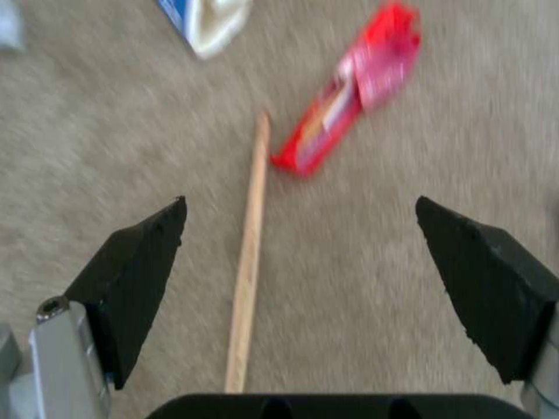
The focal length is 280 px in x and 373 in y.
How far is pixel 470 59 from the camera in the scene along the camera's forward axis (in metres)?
0.333

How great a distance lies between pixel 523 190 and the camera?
28.8cm

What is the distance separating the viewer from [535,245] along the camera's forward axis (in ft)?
0.887

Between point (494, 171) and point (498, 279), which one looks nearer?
point (498, 279)

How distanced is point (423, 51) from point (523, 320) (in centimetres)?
31.2

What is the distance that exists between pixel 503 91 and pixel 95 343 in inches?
16.52

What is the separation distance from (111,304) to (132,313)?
10 mm

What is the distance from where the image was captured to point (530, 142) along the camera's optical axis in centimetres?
30.9

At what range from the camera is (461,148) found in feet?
0.953

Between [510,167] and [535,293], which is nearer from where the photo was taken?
[535,293]

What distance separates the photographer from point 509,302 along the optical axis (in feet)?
0.254

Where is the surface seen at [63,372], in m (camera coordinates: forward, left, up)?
(0.060, 0.046, -0.026)

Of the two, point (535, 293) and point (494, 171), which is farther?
point (494, 171)

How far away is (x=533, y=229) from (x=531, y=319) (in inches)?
10.87

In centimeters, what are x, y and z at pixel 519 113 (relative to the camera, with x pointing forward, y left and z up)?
(32.0, -27.2, 8.2)

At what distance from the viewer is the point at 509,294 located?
0.078 metres

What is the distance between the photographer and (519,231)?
0.895 ft

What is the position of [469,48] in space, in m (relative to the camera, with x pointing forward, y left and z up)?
(0.338, -0.228, 0.146)

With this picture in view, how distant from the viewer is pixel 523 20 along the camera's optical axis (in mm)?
370

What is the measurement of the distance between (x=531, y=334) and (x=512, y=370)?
0.035ft
